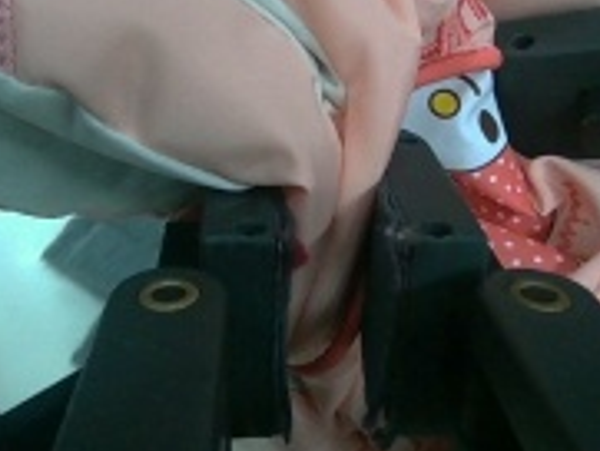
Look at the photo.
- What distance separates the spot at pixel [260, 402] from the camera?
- around 79 mm
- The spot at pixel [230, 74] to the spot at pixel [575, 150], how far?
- around 53 mm
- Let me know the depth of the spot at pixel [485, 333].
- around 67 mm
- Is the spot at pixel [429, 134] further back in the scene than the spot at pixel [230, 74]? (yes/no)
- yes
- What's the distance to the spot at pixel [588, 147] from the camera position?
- around 97 mm
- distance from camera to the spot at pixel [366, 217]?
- around 87 mm
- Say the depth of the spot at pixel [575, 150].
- around 100 mm
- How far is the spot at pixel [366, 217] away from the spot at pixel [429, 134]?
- around 18 mm
